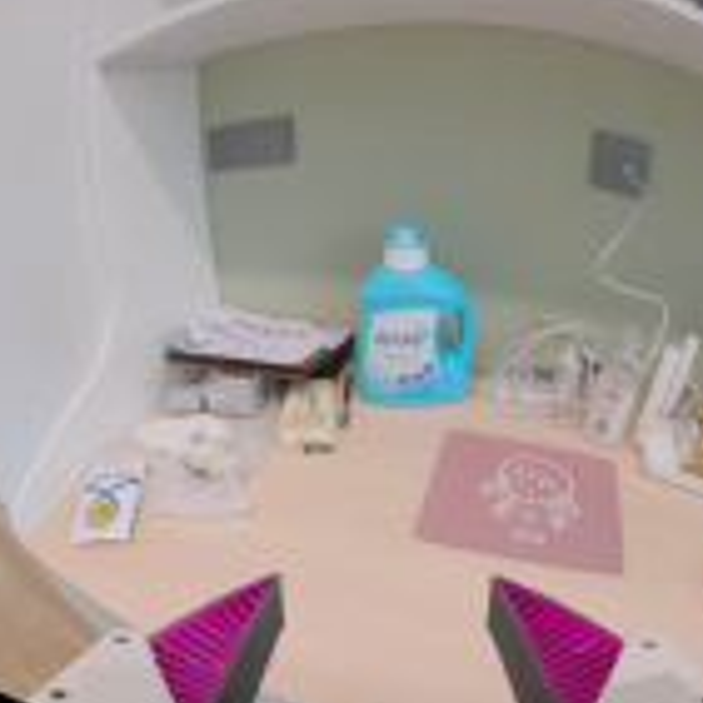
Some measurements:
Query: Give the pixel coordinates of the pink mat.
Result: (x=526, y=496)
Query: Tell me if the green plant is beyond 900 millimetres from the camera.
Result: no green plant in view
